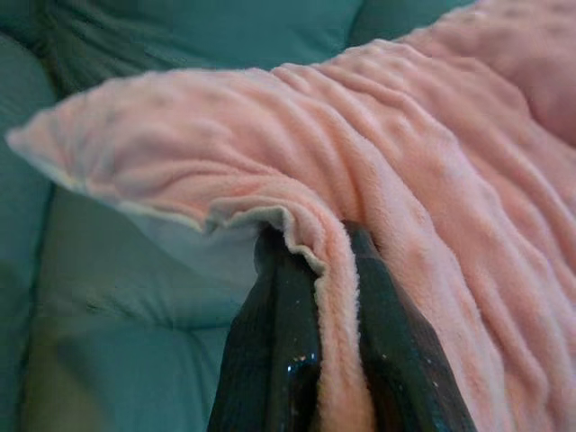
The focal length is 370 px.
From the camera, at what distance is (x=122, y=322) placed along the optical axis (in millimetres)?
411

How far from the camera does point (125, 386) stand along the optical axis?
35.5 centimetres

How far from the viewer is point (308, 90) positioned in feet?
0.472

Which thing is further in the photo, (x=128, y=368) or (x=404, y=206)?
(x=128, y=368)

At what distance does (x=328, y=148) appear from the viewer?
112 millimetres

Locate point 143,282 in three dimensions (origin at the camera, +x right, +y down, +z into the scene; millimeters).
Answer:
(-187, 83, 457)

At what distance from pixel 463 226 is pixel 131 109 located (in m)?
0.123

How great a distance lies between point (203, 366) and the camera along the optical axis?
0.404m

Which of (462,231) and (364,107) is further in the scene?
(364,107)

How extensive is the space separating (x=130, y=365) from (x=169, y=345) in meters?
0.047

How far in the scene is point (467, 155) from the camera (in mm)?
143

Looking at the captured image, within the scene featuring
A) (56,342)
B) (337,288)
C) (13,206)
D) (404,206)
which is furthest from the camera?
(13,206)

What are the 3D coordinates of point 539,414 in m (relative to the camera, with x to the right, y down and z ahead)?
(0.067, 0.054, 0.100)

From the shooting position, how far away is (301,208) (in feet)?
0.249

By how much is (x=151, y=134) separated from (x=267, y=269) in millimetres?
77

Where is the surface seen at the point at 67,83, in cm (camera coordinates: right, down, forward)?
(-33.1, -19.6, 53.4)

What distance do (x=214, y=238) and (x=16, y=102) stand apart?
55.5 cm

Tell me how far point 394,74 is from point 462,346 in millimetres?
119

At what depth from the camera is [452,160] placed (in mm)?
125

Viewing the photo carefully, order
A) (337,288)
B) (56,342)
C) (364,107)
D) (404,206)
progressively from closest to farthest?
(337,288), (404,206), (364,107), (56,342)

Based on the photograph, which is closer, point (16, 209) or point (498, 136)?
point (498, 136)

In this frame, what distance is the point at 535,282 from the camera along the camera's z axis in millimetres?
109

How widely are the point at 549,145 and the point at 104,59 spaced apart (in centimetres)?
57.0
